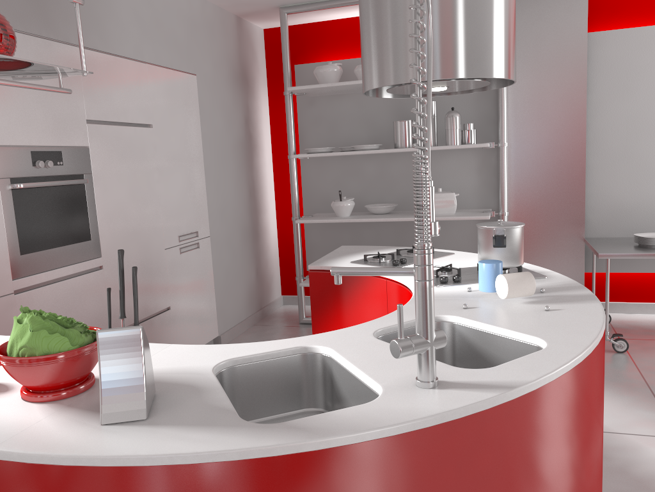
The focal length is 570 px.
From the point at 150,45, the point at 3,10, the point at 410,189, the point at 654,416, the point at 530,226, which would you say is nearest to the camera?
the point at 3,10

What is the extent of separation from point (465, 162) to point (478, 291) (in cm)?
275

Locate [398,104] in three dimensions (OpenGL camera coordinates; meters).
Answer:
(0.58, 1.16, -4.67)

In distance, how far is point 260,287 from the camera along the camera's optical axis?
16.8 feet

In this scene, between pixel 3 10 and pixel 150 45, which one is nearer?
pixel 3 10

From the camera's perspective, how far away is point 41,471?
103cm

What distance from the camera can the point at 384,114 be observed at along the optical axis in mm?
4715

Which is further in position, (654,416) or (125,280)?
(125,280)

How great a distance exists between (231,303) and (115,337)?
344 centimetres

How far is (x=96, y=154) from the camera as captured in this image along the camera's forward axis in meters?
3.07

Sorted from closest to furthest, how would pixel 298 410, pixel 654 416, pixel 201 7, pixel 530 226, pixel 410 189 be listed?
pixel 298 410 < pixel 654 416 < pixel 201 7 < pixel 530 226 < pixel 410 189

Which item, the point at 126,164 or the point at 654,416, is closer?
the point at 654,416

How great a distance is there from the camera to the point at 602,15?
14.4 ft

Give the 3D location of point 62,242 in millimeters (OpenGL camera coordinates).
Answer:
(-1324, 18, -2833)

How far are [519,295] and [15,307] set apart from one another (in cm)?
216

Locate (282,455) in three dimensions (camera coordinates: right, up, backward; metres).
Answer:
(-0.08, -0.37, -1.01)

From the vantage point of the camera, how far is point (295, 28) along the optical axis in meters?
5.13

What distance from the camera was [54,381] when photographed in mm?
1238

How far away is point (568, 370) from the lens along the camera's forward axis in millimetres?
1317

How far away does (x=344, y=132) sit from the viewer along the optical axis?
484 cm

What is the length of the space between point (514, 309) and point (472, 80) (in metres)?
0.98

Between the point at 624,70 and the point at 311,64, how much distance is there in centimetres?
242

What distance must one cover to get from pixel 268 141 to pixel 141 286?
7.54 feet
